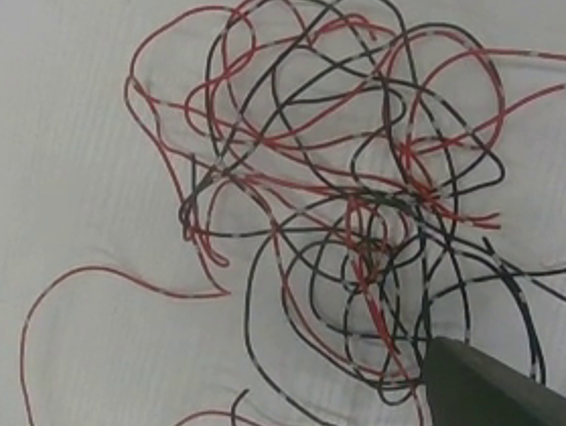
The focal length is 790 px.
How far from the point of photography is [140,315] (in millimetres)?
316

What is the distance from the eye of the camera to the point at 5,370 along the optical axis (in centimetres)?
33.2

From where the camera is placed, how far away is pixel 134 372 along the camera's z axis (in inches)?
12.49

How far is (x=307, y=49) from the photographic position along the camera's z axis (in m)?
0.30

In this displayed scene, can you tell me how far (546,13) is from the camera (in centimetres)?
28.2

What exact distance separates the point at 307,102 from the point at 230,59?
35 mm

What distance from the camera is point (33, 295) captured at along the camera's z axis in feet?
1.08

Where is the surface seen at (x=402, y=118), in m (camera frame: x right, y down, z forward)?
(0.042, -0.033, 0.292)

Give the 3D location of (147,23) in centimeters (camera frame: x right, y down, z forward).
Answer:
(-5.4, -7.5, 31.6)

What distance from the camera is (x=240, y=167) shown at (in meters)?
0.31

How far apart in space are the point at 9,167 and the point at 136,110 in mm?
64

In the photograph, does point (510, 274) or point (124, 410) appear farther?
point (124, 410)

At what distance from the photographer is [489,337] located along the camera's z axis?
28.5 cm

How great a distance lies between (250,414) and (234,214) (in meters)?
0.08

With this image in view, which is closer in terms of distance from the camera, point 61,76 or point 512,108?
point 512,108

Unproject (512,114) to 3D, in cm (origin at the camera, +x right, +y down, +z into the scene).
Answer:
(7.8, -3.3, 28.4)

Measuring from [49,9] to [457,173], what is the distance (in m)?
0.18

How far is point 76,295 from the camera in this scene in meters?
0.32

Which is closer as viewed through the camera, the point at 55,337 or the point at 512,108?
the point at 512,108

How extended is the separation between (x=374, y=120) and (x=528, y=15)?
0.06 meters

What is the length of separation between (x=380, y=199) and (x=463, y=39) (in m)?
0.06
